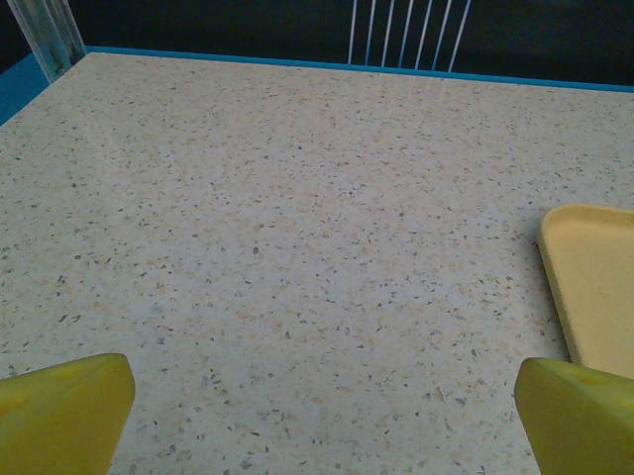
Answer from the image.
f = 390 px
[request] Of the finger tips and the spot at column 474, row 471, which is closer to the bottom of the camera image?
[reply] The spot at column 474, row 471 is nearer the bottom of the camera image than the finger tips.
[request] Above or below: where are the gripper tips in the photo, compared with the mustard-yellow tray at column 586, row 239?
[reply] The gripper tips appear below the mustard-yellow tray at column 586, row 239 in the photo.
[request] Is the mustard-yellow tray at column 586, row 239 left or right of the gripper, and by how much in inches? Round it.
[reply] Maybe 6 in to the right.
